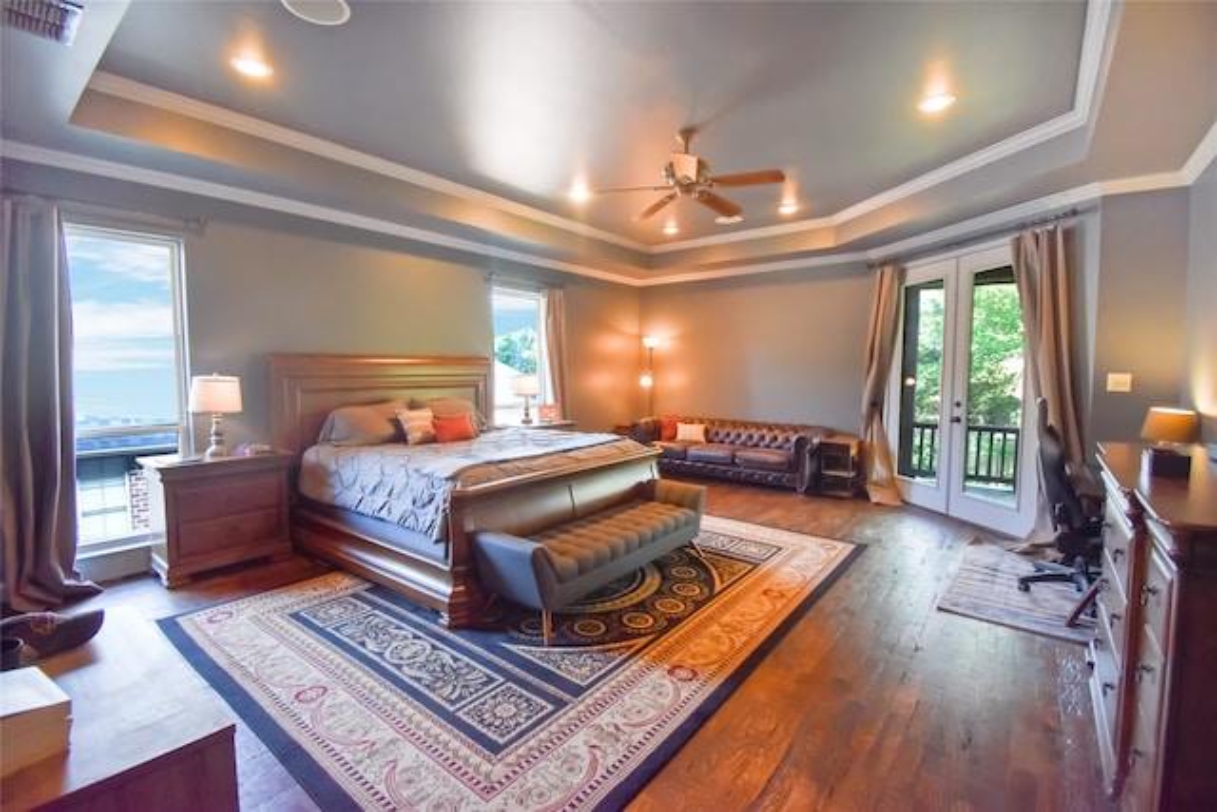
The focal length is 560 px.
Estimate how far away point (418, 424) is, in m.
4.537
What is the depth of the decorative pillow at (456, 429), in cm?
469.9
